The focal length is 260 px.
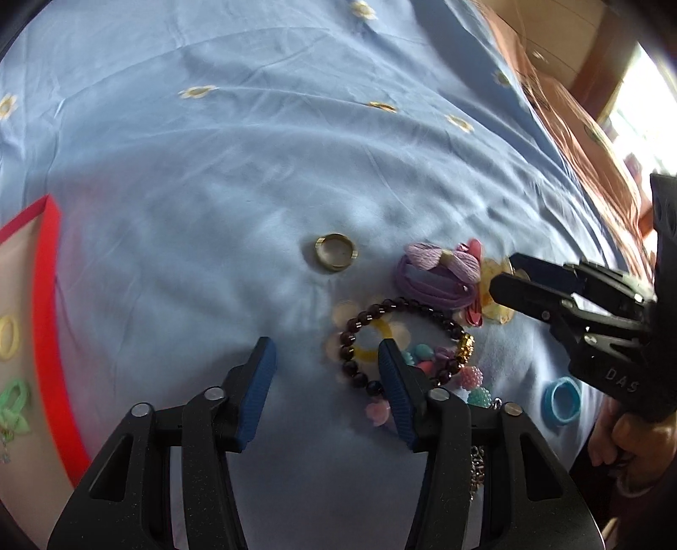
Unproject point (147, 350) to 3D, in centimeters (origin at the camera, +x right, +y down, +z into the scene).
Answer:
(-9.2, 3.7, 10.7)

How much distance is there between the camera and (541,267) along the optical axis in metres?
0.130

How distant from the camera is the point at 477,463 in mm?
95

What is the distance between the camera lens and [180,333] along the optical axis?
116 millimetres

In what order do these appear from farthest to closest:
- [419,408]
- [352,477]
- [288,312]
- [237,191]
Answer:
[237,191] > [288,312] > [352,477] > [419,408]

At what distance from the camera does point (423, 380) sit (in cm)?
8.4

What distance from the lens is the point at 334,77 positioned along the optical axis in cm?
26.7

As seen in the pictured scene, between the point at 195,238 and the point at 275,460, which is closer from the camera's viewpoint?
the point at 275,460

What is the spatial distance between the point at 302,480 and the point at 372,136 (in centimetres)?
24.8

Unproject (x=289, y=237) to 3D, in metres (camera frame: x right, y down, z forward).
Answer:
(-0.022, -0.024, 0.151)

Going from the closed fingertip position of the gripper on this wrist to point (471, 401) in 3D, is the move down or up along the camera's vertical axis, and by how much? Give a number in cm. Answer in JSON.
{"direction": "down", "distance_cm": 2.8}

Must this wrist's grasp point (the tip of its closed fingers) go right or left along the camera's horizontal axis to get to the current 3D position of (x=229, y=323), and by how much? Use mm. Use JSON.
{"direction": "left", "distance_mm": 48}

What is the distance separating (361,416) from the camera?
108 mm

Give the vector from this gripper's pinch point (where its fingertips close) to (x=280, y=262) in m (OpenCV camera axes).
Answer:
(-0.025, -0.044, 0.012)

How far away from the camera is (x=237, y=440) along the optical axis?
0.062 metres

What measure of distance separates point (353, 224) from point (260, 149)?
9.0cm

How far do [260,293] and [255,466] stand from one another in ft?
0.283

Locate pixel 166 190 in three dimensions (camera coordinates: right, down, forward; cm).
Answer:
(-11.5, -6.3, 15.5)

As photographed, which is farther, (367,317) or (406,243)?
(406,243)

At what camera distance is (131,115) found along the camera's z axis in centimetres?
18.3

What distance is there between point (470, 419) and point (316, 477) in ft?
0.235

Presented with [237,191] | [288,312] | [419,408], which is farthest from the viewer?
[237,191]

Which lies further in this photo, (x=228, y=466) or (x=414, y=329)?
(x=414, y=329)

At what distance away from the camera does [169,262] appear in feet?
0.436

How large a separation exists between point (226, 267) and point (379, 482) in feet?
0.444

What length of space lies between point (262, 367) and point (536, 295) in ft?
0.448

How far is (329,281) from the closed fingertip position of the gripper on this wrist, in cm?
3.5
